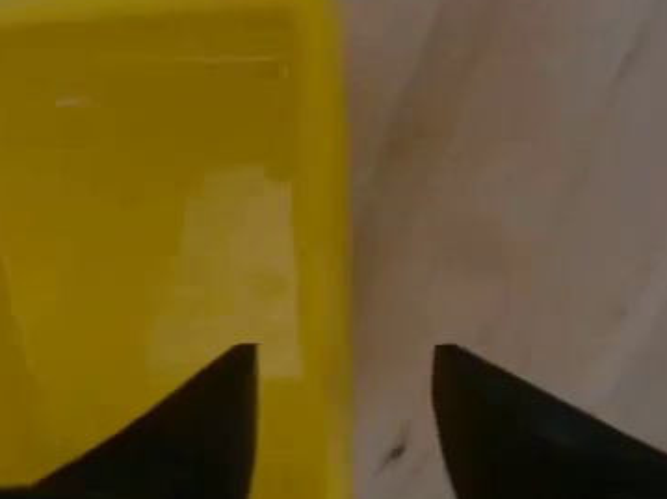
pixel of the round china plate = Not in this picture
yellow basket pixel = (x=54, y=229)
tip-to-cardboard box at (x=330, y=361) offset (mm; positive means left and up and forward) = Not in view
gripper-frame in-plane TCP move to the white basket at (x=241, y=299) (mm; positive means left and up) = Not in frame
